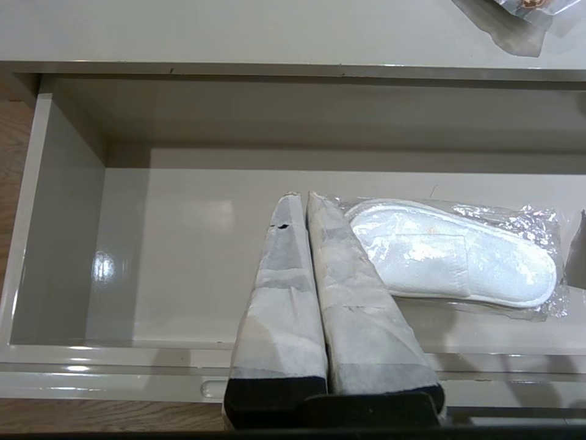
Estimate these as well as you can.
What margin of depth does the spot at pixel (x=131, y=249) have over the spot at pixel (x=317, y=93)? Report lengths in centimeters. Answer: Approx. 9.4 cm.
please estimate depth for the spot at pixel (x=176, y=199)
Report lengths in centimeters. Answer: Approx. 54.4 cm.
What's the distance from my viewpoint to the spot at pixel (x=359, y=145)? Report lengths in centimeters. Answer: Approx. 57.0 cm.
If I drew a straight line from the spot at pixel (x=168, y=177) to the spot at pixel (x=176, y=199), how long would it be? Report lengths in centimeters. Answer: Approx. 3.5 cm.
How far off is the spot at pixel (x=168, y=177) from whoever took this picture? Report lengths in centimeters. Answer: Approx. 55.1 cm.
What is the distance between the camera and the spot at pixel (x=162, y=223)? Report lengths in centimeters. Answer: Approx. 53.3 cm.
How far away does the spot at pixel (x=163, y=268) sit from the point where this was shot? Report lengths in centimeters. Answer: Approx. 51.7 cm.
